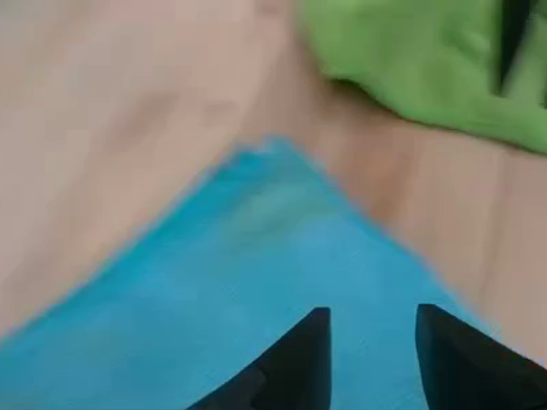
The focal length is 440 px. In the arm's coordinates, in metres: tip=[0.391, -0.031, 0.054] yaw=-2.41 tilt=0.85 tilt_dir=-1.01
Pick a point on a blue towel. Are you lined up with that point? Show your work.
Blue towel: pixel (265, 250)
Where the gripper would land if it went straight down: (330, 373)
Offset right in the image ≈ -0.027 m
Offset up in the image ≈ 0.045 m
Image right, in the arm's axes = (cos(yaw), sin(yaw)) = (cos(-2.41), sin(-2.41)) = (-0.744, -0.668)
Image up, in the arm's axes = (-sin(yaw), cos(yaw)) = (0.668, -0.744)
Move = offset right × image right + offset up × image up = -0.027 × (-0.744, -0.668) + 0.045 × (0.668, -0.744) = (0.050, -0.015) m
Target = tip + move = (0.391, -0.031) + (0.050, -0.015) = (0.441, -0.046) m
Length of the move = √(0.050² + (-0.015)²) = 0.052 m
Lined up (within 0.02 m)? 0.052 ≥ 0.02, so no
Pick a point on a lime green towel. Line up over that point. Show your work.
Lime green towel: pixel (413, 48)
Where the gripper would land if it went straight down: (330, 373)
Offset right in the image ≈ 0.042 m
Offset up in the image ≈ 0.168 m
Image right, in the arm's axes = (cos(yaw), sin(yaw)) = (cos(-2.41), sin(-2.41)) = (-0.744, -0.668)
Image up, in the arm's axes = (-sin(yaw), cos(yaw)) = (0.668, -0.744)
Move = offset right × image right + offset up × image up = 0.042 × (-0.744, -0.668) + 0.168 × (0.668, -0.744) = (0.081, -0.153) m
Target = tip + move = (0.391, -0.031) + (0.081, -0.153) = (0.472, -0.184) m
Length of the move = √(0.081² + (-0.153)²) = 0.173 m
Lined up already (within 0.02 m)? 0.173 ≥ 0.02, so no
